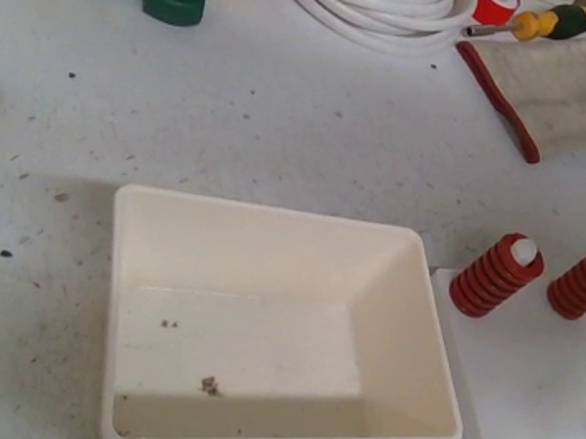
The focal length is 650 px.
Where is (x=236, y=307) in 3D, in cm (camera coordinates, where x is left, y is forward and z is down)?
(2.8, 33.9, 4.6)

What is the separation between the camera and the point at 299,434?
0.309 meters

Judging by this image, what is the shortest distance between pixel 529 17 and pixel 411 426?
1.511ft

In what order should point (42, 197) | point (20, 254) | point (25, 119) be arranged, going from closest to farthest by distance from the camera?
point (20, 254) → point (42, 197) → point (25, 119)

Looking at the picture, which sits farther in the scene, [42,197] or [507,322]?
[507,322]

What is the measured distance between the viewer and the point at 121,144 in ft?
1.233

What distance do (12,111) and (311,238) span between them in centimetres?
17.5

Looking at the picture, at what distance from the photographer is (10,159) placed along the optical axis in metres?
0.345

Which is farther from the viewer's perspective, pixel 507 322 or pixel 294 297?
pixel 507 322

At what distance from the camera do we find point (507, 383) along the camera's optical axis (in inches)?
14.10

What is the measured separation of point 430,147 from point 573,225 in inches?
5.28

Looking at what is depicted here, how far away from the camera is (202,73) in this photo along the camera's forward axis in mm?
433

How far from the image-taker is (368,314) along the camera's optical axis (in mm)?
340

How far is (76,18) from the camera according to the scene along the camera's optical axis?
1.375 ft

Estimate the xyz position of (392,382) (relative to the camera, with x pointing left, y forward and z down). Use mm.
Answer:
(-49, 312, 81)

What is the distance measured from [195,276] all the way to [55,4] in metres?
0.205

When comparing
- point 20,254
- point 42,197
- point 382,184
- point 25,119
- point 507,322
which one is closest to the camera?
point 20,254

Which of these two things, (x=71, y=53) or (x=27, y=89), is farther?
(x=71, y=53)

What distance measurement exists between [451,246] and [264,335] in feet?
0.515

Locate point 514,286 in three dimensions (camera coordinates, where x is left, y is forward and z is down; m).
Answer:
(-0.123, 0.346, 0.037)

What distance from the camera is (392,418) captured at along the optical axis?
1.001ft

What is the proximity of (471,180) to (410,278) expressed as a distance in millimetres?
185

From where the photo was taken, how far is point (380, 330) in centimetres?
32.8
